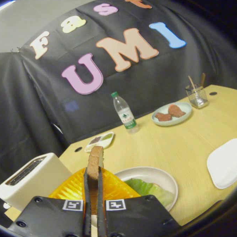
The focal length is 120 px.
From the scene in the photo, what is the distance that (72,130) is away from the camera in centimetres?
96.6

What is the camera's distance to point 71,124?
0.969m

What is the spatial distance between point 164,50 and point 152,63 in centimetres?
17.4

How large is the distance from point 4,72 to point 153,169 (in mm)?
1331

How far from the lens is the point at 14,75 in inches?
27.28

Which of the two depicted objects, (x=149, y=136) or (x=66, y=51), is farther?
(x=66, y=51)

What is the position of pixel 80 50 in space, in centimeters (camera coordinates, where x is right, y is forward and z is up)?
(-27.3, 75.5, 65.3)

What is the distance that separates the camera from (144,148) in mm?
421

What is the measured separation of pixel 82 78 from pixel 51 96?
353 millimetres

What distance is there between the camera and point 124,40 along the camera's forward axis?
0.687m

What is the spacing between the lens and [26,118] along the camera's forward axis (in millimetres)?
697

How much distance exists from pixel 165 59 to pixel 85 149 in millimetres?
887

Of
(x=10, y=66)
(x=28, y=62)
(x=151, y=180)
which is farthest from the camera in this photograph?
(x=28, y=62)

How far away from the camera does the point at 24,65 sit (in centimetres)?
83.3

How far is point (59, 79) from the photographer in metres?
0.870

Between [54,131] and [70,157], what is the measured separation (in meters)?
0.435

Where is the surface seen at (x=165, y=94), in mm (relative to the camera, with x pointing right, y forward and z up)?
(362, 799, 207)

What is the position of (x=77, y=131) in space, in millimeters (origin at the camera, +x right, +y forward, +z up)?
(-361, 986, -138)

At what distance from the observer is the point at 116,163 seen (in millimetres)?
387

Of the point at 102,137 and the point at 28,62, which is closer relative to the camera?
the point at 102,137

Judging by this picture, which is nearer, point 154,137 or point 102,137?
point 154,137

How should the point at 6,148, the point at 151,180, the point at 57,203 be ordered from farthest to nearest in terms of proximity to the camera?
the point at 6,148 → the point at 151,180 → the point at 57,203

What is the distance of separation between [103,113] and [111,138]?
1.228 ft
